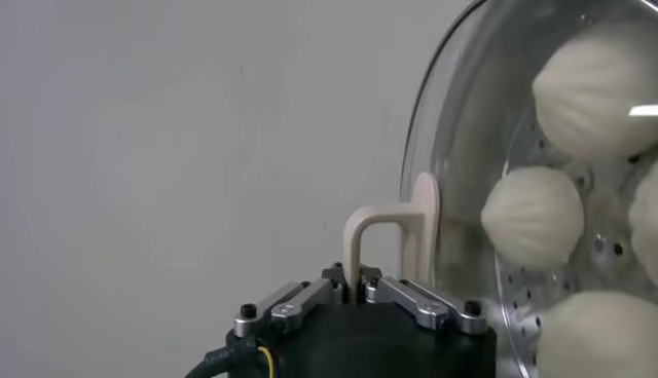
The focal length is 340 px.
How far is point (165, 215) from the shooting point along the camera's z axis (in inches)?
20.14

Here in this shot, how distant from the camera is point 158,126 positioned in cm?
49.5

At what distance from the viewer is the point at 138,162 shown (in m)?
0.500

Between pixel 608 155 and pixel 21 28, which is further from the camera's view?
pixel 21 28

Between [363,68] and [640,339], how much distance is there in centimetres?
43.2

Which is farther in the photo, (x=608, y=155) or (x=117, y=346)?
(x=117, y=346)

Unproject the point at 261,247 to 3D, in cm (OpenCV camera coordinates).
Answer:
(-10.9, 8.5, 52.3)

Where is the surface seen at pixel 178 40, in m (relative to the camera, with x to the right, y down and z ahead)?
(-0.220, -0.217, 0.479)

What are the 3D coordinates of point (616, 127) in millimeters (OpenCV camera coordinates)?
(147, -33, 173)

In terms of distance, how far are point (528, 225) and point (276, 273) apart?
0.388m

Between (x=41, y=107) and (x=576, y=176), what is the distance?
0.654 m

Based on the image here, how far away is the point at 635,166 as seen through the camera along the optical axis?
0.191 meters

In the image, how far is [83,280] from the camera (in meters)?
0.520

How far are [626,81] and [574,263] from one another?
12.3 cm

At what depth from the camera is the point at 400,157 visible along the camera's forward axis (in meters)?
0.511

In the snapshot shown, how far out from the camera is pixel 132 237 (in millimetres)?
514

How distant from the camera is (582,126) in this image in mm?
181

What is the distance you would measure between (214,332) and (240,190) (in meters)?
0.233

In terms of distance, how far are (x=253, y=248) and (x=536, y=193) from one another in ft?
1.315

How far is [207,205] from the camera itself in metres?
0.512

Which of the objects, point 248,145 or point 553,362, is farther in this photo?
point 248,145
